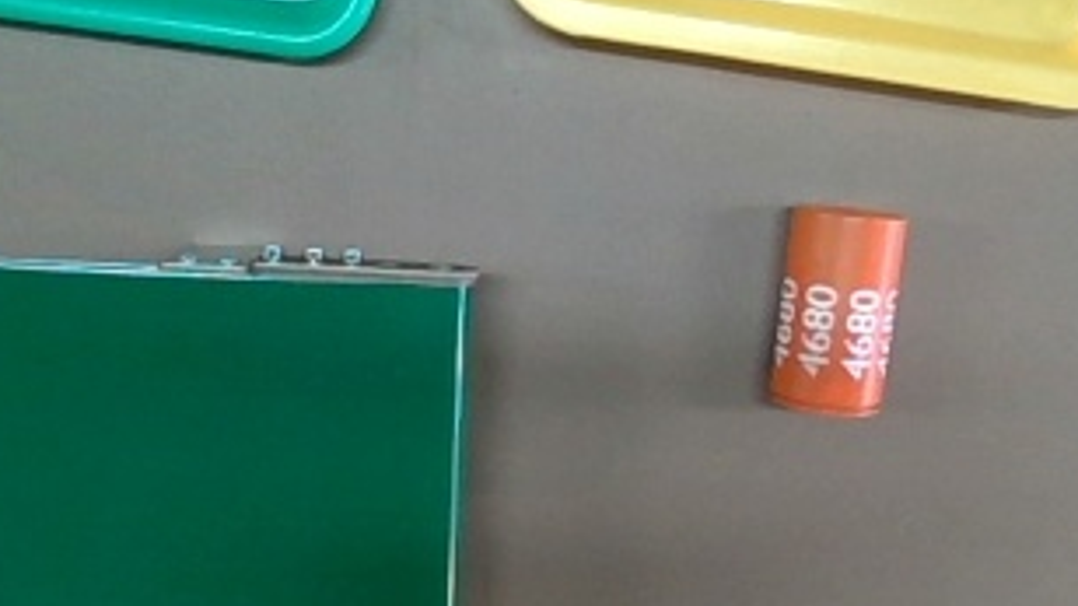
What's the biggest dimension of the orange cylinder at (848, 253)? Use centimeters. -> around 8.0 centimeters
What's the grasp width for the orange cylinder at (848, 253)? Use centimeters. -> around 4.5 centimeters
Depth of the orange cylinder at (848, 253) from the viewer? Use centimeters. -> around 53.1 centimeters
